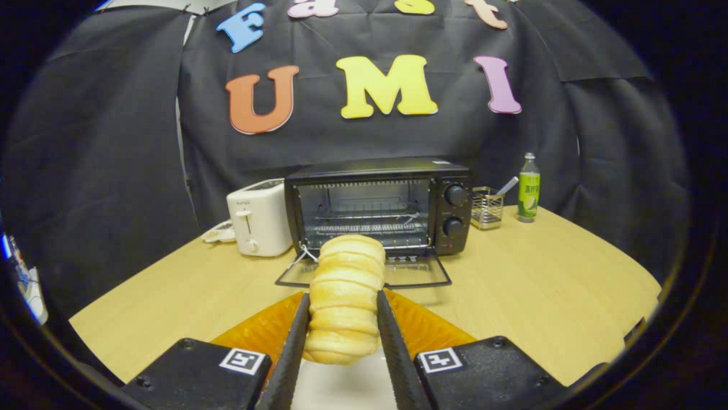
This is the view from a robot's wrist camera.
1. the white toaster @ (257, 220) or the small white dish @ (217, 233) nearer to camera
A: the small white dish B: the white toaster
B
2. Depth estimate for the orange plate @ (260, 332), please.
A: 8.6 centimeters B: 18.7 centimeters
A
3. Give me the range from the camera to the black toaster oven @ (379, 204).
A: 36.0 centimeters B: 60.9 centimeters
B
